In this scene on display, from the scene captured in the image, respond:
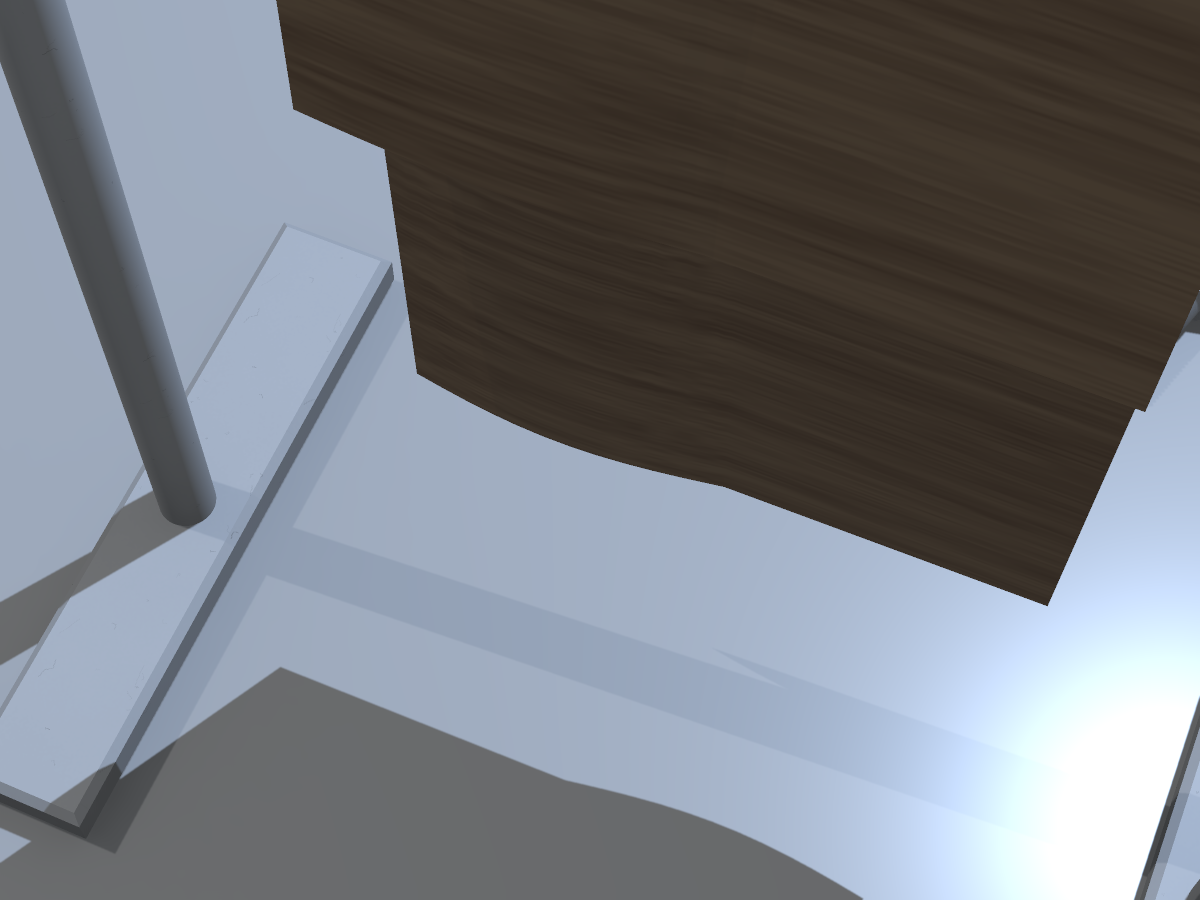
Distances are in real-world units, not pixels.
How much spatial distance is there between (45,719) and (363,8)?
0.249 metres

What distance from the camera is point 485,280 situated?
42.1cm

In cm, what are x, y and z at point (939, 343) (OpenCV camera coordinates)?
(5.6, -1.8, 38.2)

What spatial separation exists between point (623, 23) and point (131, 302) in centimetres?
18.3

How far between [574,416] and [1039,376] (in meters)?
0.107

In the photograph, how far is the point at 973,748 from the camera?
530 mm

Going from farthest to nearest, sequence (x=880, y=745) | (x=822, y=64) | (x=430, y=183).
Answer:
(x=880, y=745) → (x=430, y=183) → (x=822, y=64)

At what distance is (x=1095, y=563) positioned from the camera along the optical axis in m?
0.552

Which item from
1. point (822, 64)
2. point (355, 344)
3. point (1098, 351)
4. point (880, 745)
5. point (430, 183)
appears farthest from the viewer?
point (355, 344)

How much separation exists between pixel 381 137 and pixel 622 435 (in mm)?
121

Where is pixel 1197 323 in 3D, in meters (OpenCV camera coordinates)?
(0.151, -0.032, 0.583)

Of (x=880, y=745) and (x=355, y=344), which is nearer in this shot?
(x=880, y=745)

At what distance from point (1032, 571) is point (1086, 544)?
12.0cm

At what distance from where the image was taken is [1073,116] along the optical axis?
0.283 m

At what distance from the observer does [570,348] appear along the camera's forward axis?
1.408ft

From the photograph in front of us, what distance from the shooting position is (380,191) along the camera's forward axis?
600 mm

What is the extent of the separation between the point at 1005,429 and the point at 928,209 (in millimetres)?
96

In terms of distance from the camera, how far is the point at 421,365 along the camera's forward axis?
0.467 meters

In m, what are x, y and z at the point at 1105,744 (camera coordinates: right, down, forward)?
(0.116, 0.068, 0.530)

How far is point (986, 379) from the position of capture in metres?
0.386

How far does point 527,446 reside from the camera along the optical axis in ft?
1.855

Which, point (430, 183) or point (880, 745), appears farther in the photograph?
point (880, 745)

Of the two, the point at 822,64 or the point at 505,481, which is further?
the point at 505,481
